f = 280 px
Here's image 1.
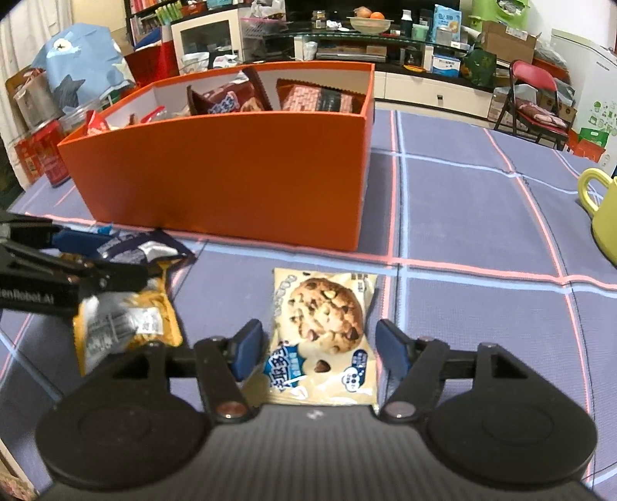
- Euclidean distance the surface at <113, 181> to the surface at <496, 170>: 406 millimeters
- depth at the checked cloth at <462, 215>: 234 millimeters
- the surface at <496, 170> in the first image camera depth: 292 millimeters
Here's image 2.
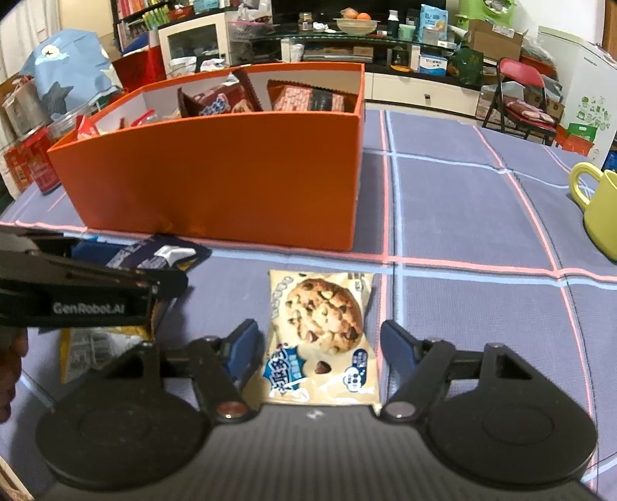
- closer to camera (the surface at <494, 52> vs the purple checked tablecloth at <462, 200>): the purple checked tablecloth at <462, 200>
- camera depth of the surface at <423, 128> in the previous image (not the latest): 362 millimeters
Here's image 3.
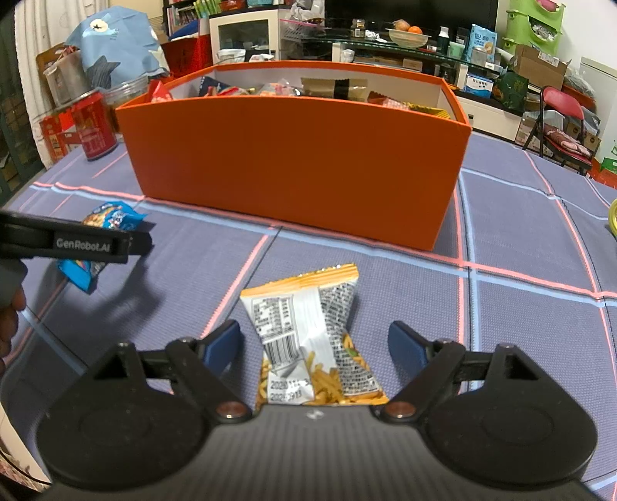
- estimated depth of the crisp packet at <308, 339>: 128 millimeters
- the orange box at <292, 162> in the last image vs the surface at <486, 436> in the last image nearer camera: the surface at <486, 436> in the last image
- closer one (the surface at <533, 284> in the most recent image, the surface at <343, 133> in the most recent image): the surface at <343, 133> in the most recent image
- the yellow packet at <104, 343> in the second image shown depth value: 129 millimeters
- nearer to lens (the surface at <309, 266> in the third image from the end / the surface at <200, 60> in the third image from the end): the surface at <309, 266> in the third image from the end
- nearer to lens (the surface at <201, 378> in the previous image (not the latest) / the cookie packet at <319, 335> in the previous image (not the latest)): the surface at <201, 378> in the previous image (not the latest)
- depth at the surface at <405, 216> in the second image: 233 millimeters
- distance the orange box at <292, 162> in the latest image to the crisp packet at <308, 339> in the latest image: 115 millimeters
